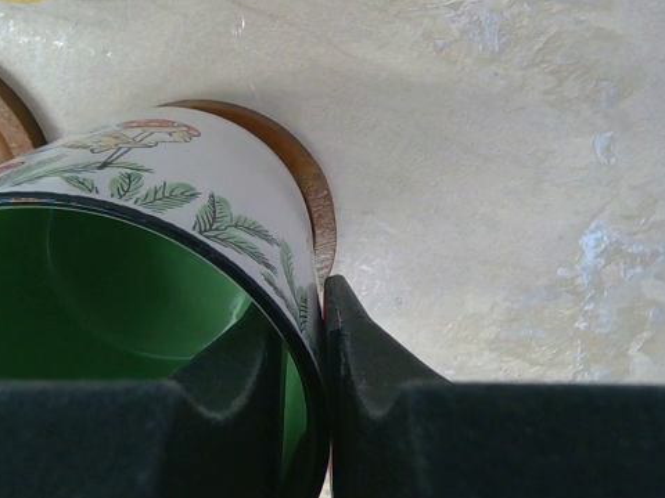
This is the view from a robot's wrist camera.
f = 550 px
Give the 3D distance separating point (405, 295) and point (453, 137). I need it in centimetres. Round it. Reply in plain English. Point (405, 295) and point (453, 137) sit about 7 centimeters from each other.
Give the 3D distance separating point (640, 307) and point (464, 213). I need it in centimetres. Round it. Reply in plain English. Point (640, 307) and point (464, 213) sit about 10 centimeters from each other.
What's the depth of point (453, 137) in this frame? I need it in centimetres. Round it. Reply in plain English. Relative to the camera, point (453, 137) sits at a depth of 22 centimeters.
Could you estimate how far point (405, 295) is from the camera? I need it in centimetres. Round it. Reply in plain English. From the viewpoint of this photo, point (405, 295) is 25 centimeters away.
